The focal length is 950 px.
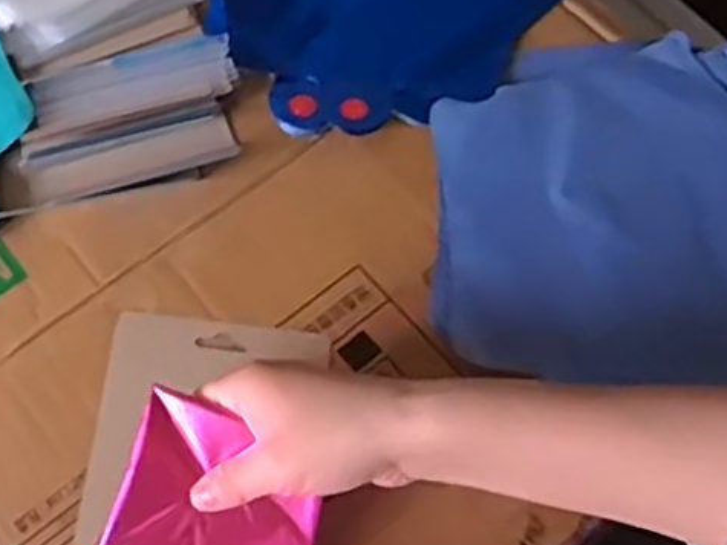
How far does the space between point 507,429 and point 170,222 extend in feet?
0.746

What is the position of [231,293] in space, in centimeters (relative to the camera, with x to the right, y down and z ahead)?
(-7.3, 1.1, 52.3)

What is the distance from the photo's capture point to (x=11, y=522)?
0.457 metres

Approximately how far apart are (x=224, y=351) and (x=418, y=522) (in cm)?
13.1

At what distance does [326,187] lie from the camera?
0.560m

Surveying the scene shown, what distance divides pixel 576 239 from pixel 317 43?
0.645ft

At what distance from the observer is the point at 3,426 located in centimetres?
47.3

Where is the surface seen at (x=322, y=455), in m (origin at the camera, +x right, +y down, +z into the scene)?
(-0.018, 0.076, 0.404)

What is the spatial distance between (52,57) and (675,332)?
0.395m

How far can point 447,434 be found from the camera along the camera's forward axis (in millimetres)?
405

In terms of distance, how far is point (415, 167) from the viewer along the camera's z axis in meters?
0.571

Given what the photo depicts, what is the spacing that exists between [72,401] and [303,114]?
21.5 cm

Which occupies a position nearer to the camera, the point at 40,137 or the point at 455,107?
the point at 40,137

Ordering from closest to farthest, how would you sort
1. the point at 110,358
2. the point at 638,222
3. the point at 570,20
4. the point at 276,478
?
the point at 276,478
the point at 110,358
the point at 638,222
the point at 570,20

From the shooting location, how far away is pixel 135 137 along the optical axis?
54.8cm

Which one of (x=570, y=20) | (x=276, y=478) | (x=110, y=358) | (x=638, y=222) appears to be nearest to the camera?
(x=276, y=478)

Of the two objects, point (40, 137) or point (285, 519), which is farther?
point (40, 137)

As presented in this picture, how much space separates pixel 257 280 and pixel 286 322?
0.029 metres

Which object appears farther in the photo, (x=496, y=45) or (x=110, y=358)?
(x=496, y=45)

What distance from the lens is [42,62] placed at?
56.5 cm

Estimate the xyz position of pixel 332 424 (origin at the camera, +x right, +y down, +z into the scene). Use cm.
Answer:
(-1.4, 6.3, 40.5)

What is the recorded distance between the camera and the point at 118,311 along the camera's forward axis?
0.509 meters

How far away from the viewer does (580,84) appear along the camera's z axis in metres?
0.613
